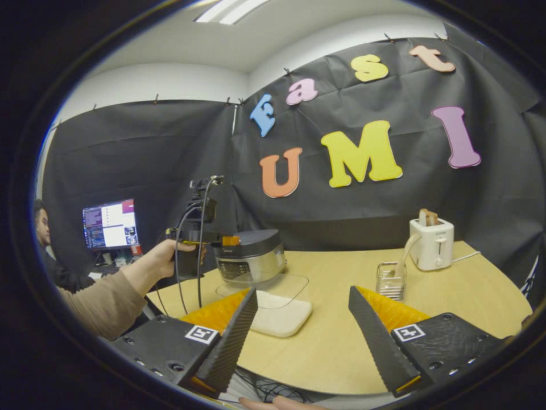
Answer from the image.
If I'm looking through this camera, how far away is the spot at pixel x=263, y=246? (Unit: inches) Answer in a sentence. In this image, the depth of the spot at pixel x=263, y=246 is roughly 23.9 in.
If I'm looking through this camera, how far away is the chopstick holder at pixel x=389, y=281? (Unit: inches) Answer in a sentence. In this image, the depth of the chopstick holder at pixel x=389, y=281 is roughly 14.4 in.
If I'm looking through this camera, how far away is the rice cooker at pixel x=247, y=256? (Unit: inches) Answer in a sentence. In this image, the depth of the rice cooker at pixel x=247, y=256 is roughly 22.9 in.
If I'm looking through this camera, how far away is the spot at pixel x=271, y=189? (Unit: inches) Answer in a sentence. In this image, the depth of the spot at pixel x=271, y=189 is roughly 45.5 in.
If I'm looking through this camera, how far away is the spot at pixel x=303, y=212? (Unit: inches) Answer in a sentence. In this image, the depth of the spot at pixel x=303, y=212 is roughly 39.3 in.
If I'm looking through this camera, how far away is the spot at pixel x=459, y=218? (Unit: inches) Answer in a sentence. In this image, the depth of the spot at pixel x=459, y=218 is roughly 19.6 in.
